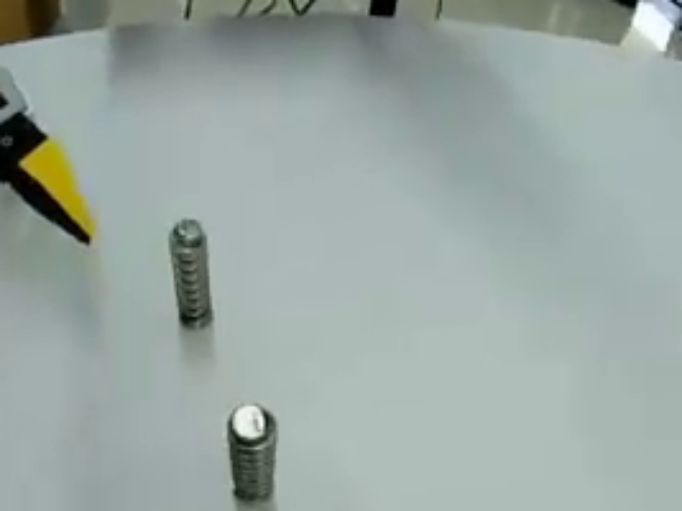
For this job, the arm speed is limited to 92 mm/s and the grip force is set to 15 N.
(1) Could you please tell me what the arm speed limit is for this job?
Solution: The arm speed is limited to 92 mm/s.
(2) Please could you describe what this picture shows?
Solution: Two small, ridged metal pieces stand upright on a pale surface, with a black and yellow tip reaching in from the left.
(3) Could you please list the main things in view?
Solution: Two ridged metal cylinders, a pale surface, a black and yellow gripper tip
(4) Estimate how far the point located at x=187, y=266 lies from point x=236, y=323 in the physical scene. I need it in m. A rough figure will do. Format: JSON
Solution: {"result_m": 0.05}
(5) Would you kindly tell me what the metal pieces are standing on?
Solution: They are standing on a smooth, pale grey surface.
